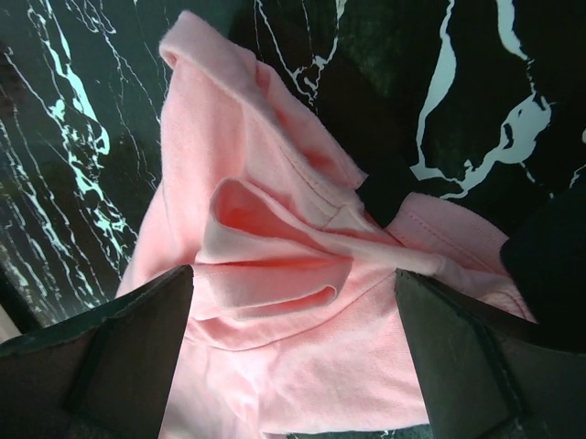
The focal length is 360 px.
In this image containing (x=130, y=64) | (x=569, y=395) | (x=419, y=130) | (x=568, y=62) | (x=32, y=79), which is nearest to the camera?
(x=569, y=395)

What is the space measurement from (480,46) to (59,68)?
0.709 feet

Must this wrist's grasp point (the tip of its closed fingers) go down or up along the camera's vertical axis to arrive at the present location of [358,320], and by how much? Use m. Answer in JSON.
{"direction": "down", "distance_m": 0.023}

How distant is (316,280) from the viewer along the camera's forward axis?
0.138 metres

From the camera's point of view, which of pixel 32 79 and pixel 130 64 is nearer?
pixel 130 64

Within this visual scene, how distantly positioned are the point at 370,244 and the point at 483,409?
0.061 m

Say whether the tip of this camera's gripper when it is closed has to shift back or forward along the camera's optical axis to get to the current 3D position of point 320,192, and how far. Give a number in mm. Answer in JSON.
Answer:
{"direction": "back", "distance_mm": 21}

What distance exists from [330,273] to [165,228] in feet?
0.329

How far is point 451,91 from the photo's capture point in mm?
109

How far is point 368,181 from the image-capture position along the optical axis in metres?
0.129

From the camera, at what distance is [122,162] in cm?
21.5

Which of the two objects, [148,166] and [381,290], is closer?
[381,290]

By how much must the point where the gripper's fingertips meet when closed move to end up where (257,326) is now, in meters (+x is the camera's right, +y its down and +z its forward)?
(-0.019, 0.035, 0.040)

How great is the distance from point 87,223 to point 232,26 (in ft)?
0.709

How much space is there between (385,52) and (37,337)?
12.1 centimetres

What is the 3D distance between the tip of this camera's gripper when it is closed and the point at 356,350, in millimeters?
52

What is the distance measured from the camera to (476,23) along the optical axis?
0.098m

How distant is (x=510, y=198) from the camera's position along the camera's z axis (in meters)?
0.116

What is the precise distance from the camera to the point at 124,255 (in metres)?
0.276

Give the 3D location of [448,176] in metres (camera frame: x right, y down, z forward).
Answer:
(0.052, -0.016, 0.122)

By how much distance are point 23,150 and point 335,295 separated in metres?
0.277

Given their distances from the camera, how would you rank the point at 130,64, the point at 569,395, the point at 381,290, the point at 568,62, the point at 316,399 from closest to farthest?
the point at 569,395
the point at 568,62
the point at 381,290
the point at 130,64
the point at 316,399

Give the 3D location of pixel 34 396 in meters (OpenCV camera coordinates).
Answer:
(-0.044, 0.029, 0.060)

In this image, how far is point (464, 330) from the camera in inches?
3.45

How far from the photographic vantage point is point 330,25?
0.385 ft

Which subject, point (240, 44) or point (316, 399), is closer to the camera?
point (240, 44)

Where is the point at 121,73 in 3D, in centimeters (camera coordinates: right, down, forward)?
(-8.8, -7.5, 17.8)
